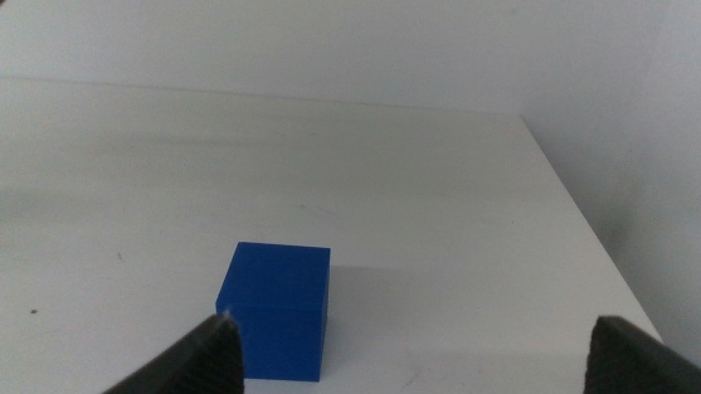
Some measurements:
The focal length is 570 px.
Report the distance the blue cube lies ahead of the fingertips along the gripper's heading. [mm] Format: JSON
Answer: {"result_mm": 133}
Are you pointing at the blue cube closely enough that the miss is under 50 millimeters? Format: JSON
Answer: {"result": false}
